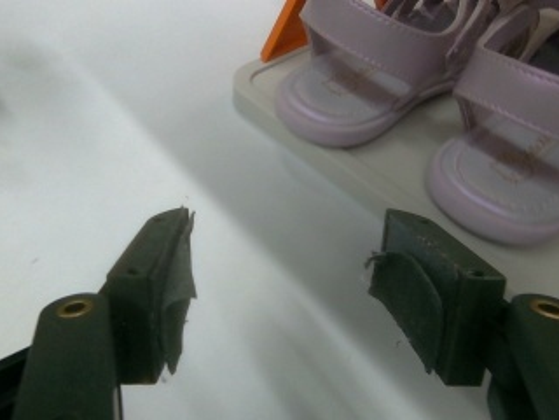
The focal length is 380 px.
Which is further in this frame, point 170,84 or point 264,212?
point 170,84

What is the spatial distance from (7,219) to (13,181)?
0.024 meters

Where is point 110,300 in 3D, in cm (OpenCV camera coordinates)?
(-3.0, 1.6, 6.5)

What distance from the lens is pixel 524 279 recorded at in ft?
0.476

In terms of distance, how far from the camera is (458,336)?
7.4 cm

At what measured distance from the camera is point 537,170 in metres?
0.154

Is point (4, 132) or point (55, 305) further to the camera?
point (4, 132)

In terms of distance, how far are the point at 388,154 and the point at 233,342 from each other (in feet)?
0.361

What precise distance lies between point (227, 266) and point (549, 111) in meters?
0.116

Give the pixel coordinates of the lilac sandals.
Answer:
(390, 84)

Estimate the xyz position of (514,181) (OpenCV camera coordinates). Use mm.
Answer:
(89, -11, 152)

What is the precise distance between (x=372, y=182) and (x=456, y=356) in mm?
102

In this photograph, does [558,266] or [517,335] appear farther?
[558,266]

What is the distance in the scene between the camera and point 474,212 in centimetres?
15.0

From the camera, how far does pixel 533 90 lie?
0.382 feet

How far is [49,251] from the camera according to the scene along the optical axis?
0.147 meters

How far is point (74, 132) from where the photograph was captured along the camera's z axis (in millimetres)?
192

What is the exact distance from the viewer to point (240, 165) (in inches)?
7.24
